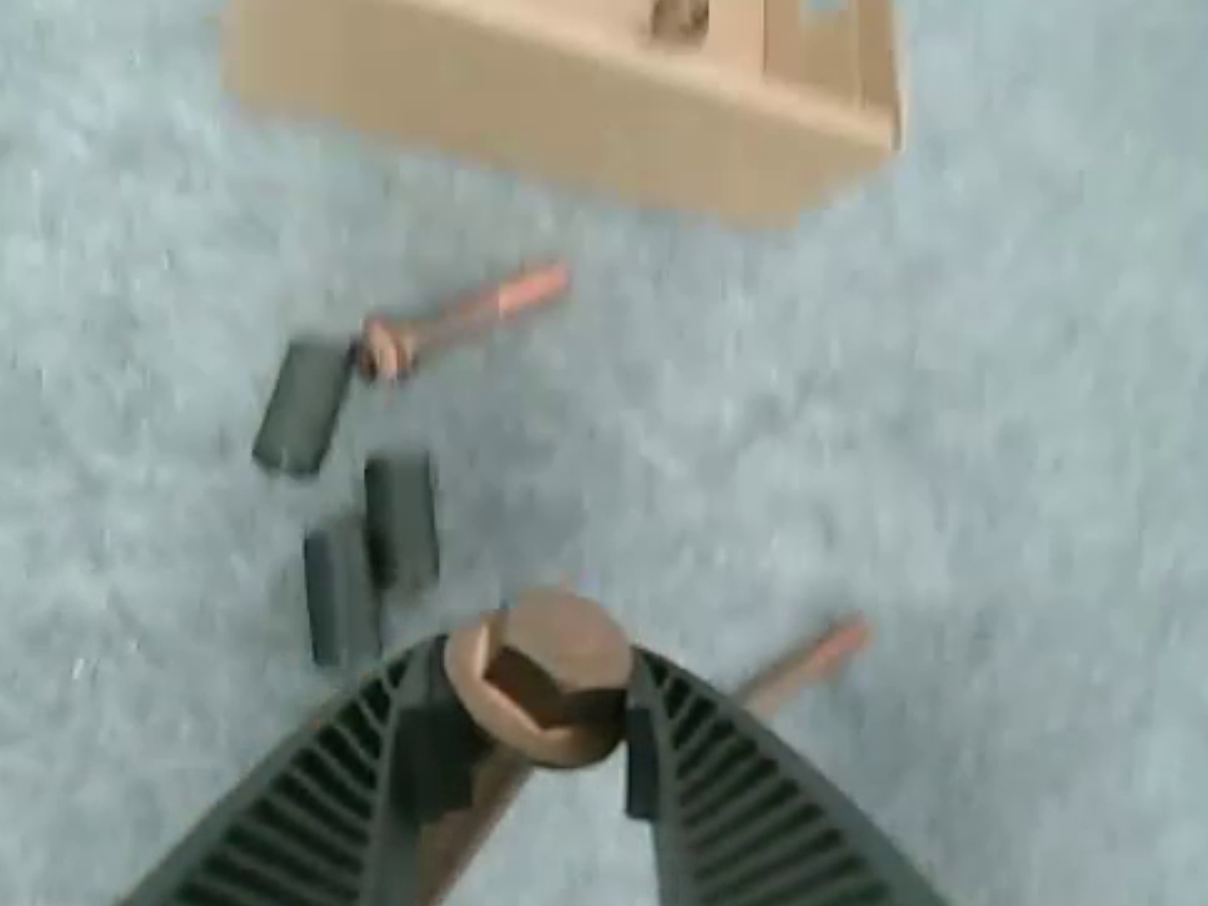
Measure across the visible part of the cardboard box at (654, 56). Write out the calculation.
True size ≈ 16.4 cm
Endpoints: (225, 56), (894, 56)
Size in the image = 894 - 225 = 669 px
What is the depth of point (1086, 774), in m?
0.39
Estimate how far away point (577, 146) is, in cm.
28.2
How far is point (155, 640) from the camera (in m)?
0.25
